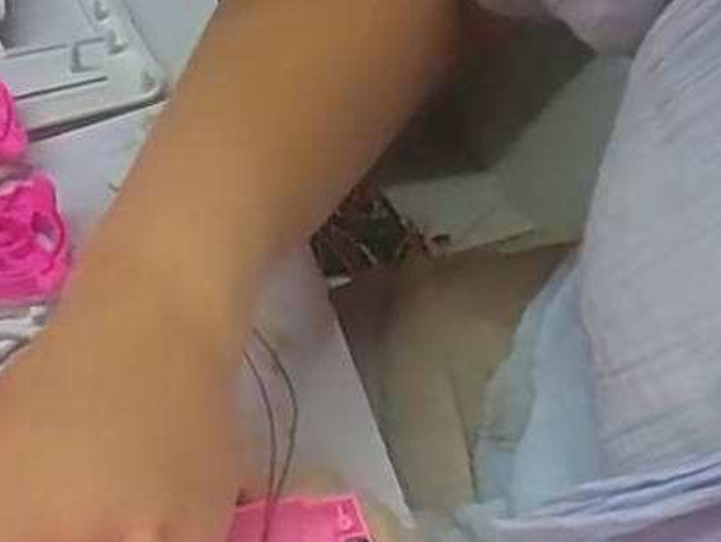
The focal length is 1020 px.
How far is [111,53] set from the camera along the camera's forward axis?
452 mm

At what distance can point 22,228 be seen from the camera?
1.245 ft

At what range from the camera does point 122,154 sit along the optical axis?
0.426m

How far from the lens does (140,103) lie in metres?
0.440

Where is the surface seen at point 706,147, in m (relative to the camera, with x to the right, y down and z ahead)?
(0.085, -0.031, 0.274)

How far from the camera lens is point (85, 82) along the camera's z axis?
1.443 feet

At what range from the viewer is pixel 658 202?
0.948 feet

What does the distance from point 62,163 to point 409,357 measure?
0.584 feet

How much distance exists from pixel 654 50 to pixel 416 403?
20.9 centimetres

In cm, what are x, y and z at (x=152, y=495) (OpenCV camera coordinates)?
(-4.4, 4.6, 20.6)

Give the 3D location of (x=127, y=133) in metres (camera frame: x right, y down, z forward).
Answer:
(-0.102, -0.059, 0.432)

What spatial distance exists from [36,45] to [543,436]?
10.83 inches

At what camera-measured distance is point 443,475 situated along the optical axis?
0.429 metres

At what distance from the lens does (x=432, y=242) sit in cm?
103.6

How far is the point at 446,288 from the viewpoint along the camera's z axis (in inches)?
20.24
